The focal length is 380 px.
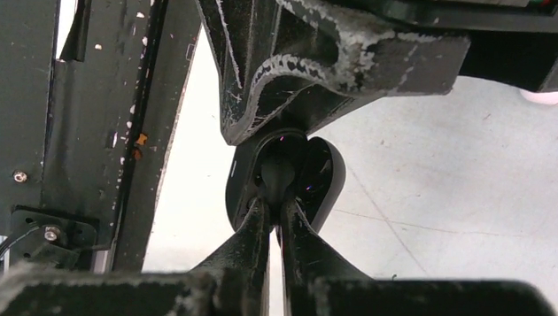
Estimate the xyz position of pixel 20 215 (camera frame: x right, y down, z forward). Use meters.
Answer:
(-0.221, 0.049, 0.322)

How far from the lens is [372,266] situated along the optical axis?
39.1 cm

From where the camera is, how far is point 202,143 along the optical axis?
31.2 cm

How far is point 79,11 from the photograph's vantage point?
258mm

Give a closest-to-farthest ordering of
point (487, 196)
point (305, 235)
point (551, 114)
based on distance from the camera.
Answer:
point (305, 235) < point (551, 114) < point (487, 196)

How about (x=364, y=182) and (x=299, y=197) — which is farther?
(x=364, y=182)

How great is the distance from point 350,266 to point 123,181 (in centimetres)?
28.3

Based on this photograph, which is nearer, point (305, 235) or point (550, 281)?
point (305, 235)

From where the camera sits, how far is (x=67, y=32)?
10.26 inches

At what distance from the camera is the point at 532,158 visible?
34.4cm

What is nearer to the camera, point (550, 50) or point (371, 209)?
point (550, 50)

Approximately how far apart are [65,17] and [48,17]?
1.1 cm

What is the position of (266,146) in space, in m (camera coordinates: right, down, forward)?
(-0.005, -0.004, 0.148)

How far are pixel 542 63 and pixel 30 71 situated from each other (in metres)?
0.304

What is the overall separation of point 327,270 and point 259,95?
53mm

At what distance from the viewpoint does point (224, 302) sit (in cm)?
4.0

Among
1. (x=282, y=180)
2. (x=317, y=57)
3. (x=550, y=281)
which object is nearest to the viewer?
(x=317, y=57)

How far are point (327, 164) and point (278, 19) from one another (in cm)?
8.3

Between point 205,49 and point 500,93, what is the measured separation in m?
0.240

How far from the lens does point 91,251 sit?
0.345m

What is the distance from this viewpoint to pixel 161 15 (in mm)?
268

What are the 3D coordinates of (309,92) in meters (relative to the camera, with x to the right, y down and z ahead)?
(0.011, -0.025, 0.143)

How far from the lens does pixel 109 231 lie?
34.1 centimetres
